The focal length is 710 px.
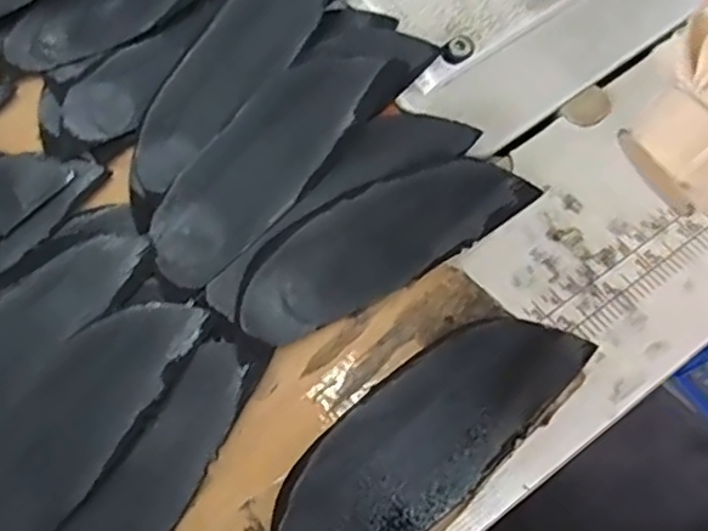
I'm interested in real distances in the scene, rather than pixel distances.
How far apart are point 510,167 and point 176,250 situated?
0.511ft

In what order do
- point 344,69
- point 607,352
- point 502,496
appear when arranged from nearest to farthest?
point 502,496
point 607,352
point 344,69

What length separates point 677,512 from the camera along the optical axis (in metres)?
0.41

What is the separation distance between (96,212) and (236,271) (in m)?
0.07

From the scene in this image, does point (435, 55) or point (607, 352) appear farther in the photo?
point (435, 55)

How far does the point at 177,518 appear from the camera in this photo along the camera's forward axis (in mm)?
250

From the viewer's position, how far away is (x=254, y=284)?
11.21 inches

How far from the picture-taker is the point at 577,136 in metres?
0.34

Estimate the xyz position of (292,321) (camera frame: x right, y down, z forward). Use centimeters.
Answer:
(-2.5, 2.2, 28.1)

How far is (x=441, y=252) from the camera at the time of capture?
30.6cm

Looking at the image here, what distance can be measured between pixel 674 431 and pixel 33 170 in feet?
1.26

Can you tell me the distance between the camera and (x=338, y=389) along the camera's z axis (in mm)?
275

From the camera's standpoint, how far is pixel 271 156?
0.31m

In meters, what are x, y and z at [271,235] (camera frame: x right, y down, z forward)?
(-0.036, -0.013, 0.300)

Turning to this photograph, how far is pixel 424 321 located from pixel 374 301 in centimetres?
2.1

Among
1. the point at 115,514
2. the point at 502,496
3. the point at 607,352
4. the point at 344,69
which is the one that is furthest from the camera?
the point at 344,69

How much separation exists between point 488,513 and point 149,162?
0.655ft

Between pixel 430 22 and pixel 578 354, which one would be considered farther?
pixel 430 22

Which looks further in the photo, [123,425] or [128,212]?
[128,212]

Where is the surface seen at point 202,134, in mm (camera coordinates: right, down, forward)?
(-68, -58, 311)

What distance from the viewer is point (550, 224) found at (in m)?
0.32

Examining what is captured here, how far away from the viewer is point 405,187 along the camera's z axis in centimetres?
31.7

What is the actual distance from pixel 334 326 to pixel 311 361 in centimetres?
1.7
